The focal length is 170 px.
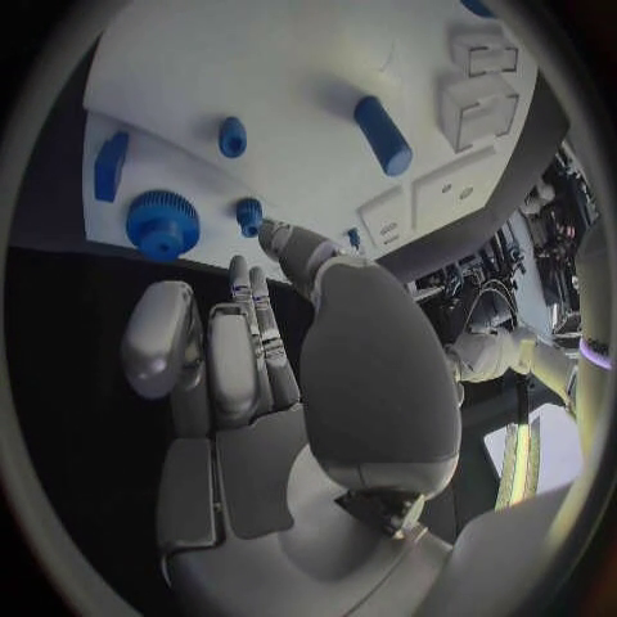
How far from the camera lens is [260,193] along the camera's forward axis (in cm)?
11.4

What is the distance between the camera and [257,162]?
8.9cm

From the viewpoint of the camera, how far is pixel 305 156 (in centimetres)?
9.4

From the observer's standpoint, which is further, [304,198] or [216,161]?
[304,198]

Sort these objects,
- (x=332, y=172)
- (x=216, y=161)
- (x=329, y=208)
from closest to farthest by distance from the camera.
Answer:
(x=216, y=161) < (x=332, y=172) < (x=329, y=208)

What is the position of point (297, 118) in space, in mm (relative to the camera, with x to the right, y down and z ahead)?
(-3, -80, 70)

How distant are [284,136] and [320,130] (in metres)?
0.021

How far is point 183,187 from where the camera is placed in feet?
0.302

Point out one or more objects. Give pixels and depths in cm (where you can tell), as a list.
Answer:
- blue cylinder (383, 135): 6.1 cm
- blue block (112, 166)
- blue gear (161, 223): 9.4 cm

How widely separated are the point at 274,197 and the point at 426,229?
257mm

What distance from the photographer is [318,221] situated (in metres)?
0.173

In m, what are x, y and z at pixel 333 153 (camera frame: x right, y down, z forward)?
(0.020, -0.082, 0.097)

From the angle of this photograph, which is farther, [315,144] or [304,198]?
[304,198]

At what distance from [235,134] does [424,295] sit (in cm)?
160.4

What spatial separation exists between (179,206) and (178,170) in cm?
2.3

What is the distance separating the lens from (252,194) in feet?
0.400

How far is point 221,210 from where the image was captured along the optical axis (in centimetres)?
12.5

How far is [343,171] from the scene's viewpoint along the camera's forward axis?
0.114 m
